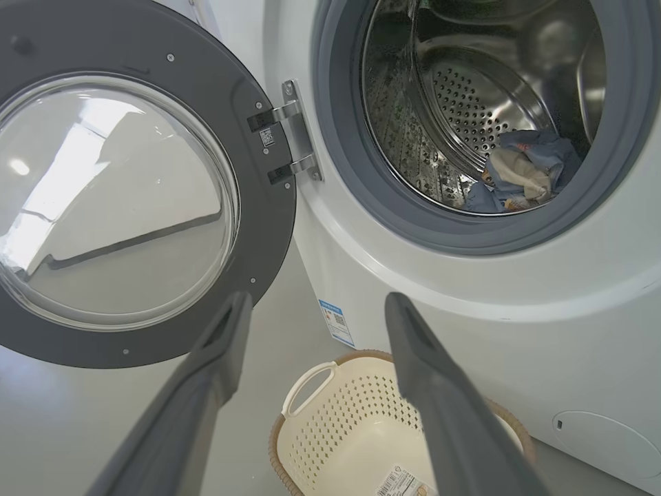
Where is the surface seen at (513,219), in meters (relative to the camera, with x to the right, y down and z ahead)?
(0.179, -0.028, 0.337)

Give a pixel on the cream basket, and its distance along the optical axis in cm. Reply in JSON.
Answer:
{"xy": [349, 426], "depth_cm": 51.2}

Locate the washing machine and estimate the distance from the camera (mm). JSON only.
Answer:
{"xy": [624, 289], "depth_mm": 275}

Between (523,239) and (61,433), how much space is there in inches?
36.64

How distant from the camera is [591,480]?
388 mm

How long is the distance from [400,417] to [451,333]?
0.169m

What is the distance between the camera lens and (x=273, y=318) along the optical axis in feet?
2.702

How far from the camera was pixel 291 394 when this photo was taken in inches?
17.58

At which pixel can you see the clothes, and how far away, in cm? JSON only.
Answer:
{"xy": [522, 176], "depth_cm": 43.5}

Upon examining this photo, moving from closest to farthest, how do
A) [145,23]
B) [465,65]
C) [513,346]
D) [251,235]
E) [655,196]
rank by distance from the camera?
[655,196] → [145,23] → [513,346] → [251,235] → [465,65]

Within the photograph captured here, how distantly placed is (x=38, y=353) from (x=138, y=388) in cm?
41.9

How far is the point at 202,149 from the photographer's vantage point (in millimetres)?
377

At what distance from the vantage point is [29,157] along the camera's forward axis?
0.992ft

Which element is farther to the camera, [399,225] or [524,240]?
[399,225]

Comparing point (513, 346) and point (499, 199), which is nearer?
point (513, 346)

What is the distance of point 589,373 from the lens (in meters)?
0.325

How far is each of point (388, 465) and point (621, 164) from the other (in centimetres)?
44.8

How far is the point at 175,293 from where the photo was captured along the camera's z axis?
1.346ft

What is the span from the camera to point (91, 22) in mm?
297

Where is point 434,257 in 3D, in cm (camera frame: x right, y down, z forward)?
(12.6, 1.1, 41.4)
